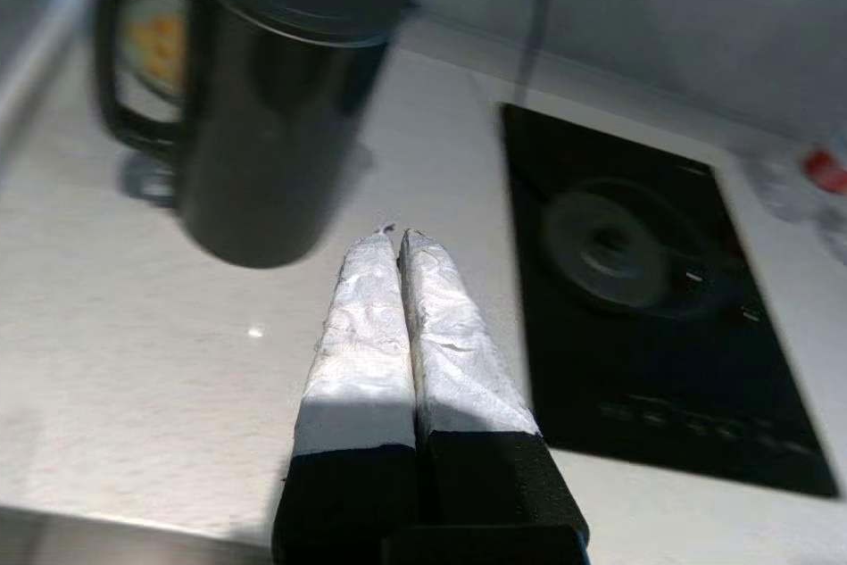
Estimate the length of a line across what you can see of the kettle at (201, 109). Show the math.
Real size ~ 17.5 cm
Edge pixels: (99, 109), (364, 109)
Apparent size = 364 - 99 = 265 px
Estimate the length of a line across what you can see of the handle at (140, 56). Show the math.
Real size ~ 6.5 cm
Edge pixels: (94, 51), (206, 65)
Apparent size = sqrt((206 - 94)**2 + (65 - 51)**2) = 113 px
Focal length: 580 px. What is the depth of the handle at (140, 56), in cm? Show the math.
Distance from the camera = focal length * real size / apparent size = 580 * 6.5 / 113 = 33.4 cm
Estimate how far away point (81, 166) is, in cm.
49.3
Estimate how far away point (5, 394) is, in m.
0.382
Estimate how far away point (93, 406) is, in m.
0.393
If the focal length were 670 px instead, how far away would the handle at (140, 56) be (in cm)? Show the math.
Distance from the camera = focal length * real size / apparent size = 670 * 6.5 / 113 = 38.5 cm
